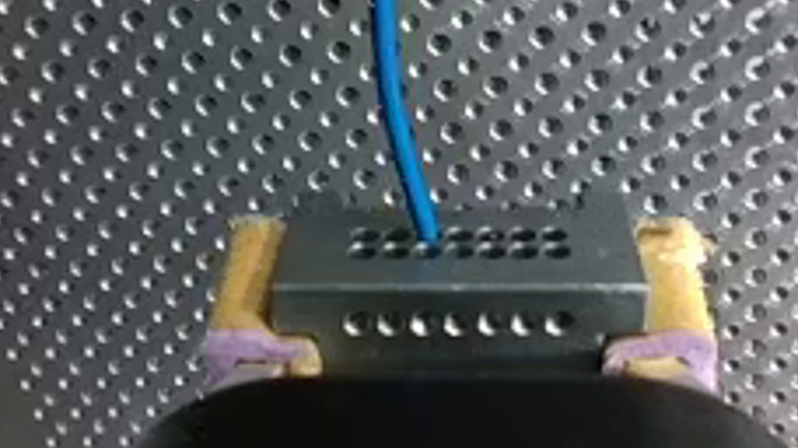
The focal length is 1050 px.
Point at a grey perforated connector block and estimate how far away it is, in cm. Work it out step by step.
Pixel: (502, 299)
Edge pixels: (274, 285), (645, 285)
Size in pixels = 645 - 274 = 371 px
Physical size ~ 3.9 cm
Distance from the camera = focal length * physical size / size in pixels = 1050 * 3.9 / 371 = 11.0 cm
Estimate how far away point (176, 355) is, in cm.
50.5
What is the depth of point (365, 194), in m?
0.449
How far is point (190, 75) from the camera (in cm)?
42.6
